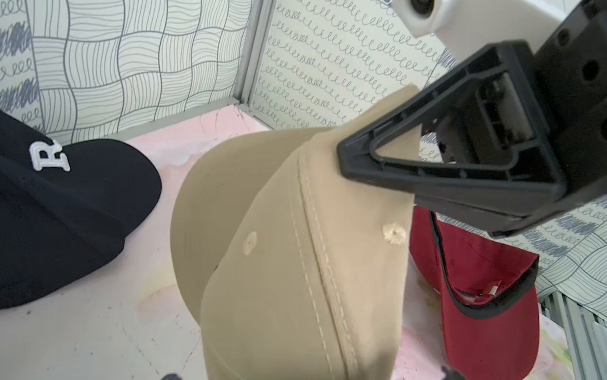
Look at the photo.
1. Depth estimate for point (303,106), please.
0.705 meters.
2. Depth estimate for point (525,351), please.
0.394 meters.
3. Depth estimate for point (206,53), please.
0.597 meters.
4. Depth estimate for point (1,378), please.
0.238 meters.
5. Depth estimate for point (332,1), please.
0.596 meters.
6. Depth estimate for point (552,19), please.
0.145 meters.
